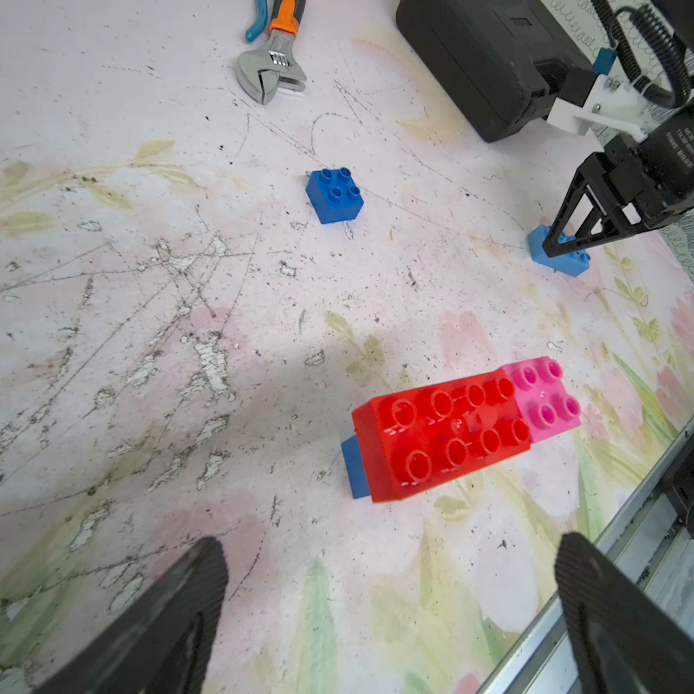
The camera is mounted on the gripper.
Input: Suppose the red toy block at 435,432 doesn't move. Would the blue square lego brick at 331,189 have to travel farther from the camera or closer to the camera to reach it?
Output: Closer
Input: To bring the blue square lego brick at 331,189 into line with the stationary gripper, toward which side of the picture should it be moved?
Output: Right
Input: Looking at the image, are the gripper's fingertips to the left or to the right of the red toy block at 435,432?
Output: Left
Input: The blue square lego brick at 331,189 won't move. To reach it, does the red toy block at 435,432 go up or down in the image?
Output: Up
